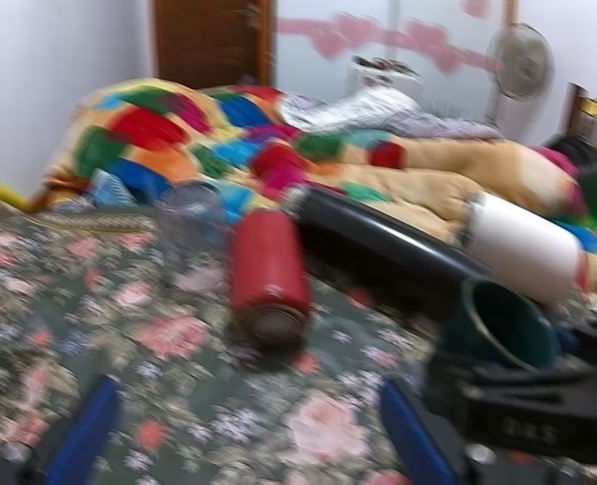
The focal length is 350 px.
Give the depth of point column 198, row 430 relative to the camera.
I'd estimate 0.210 meters.
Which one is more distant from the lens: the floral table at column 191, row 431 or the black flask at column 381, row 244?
I think the black flask.
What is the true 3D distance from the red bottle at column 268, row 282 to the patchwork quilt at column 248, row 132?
About 0.738 meters.
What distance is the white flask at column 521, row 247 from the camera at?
Its depth is about 0.305 meters.
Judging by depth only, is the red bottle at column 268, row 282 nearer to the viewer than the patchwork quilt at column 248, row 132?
Yep
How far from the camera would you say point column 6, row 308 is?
Around 0.297 meters.
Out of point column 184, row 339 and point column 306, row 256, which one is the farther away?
Point column 306, row 256 is the farther one.
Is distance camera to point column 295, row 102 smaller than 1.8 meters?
Yep
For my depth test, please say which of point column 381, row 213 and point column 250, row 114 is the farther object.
I think point column 250, row 114.
